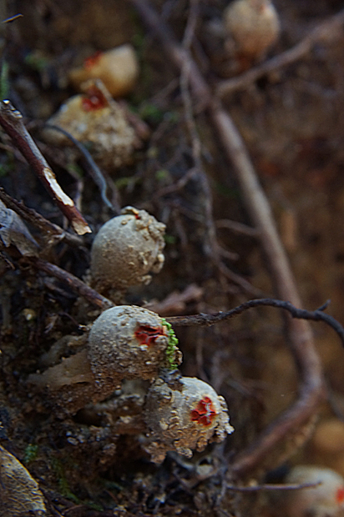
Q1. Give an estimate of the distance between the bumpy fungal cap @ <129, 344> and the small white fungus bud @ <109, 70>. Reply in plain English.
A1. A straight line from the bumpy fungal cap @ <129, 344> to the small white fungus bud @ <109, 70> would be 8.6 centimeters long.

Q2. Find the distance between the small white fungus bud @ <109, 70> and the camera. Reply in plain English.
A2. The depth of the small white fungus bud @ <109, 70> is 16.7 centimeters.

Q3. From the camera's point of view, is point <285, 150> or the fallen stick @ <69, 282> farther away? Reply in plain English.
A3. Checking the fallen stick @ <69, 282> against point <285, 150>, the farther from the camera turns out to be point <285, 150>.

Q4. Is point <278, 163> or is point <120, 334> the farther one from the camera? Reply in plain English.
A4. When point <278, 163> and point <120, 334> are compared by camera distance, the farther is point <278, 163>.

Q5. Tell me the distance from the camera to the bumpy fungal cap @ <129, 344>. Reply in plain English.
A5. Relative to the camera, the bumpy fungal cap @ <129, 344> sits at a depth of 10.3 centimeters.

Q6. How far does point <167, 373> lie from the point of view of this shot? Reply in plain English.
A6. Point <167, 373> appears at a camera distance of 10.7 centimeters.

